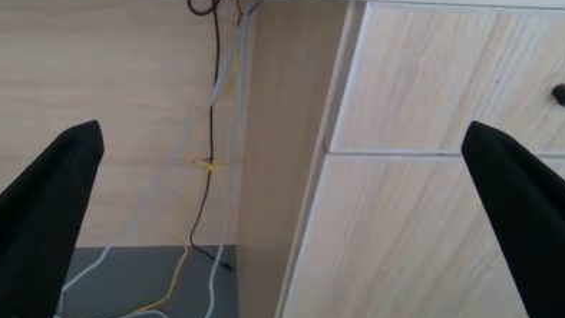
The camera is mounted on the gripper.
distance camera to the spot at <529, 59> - 34 cm
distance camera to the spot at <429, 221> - 47 cm
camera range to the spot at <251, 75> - 85 cm
